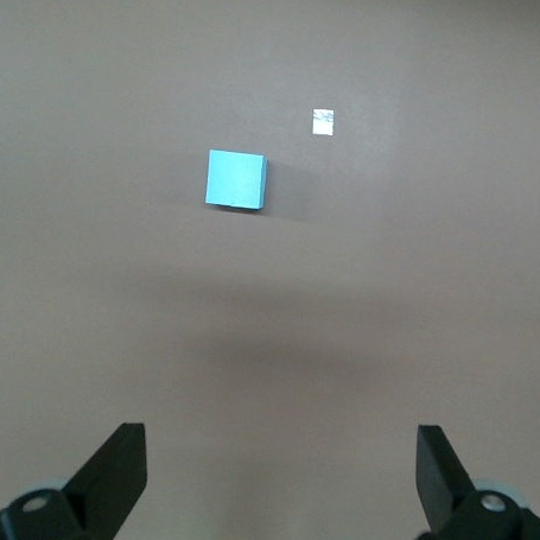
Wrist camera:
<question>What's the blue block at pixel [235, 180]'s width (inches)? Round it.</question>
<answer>It measures about 3 in.</answer>
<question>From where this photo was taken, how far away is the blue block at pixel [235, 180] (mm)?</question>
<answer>540 mm, roughly.</answer>
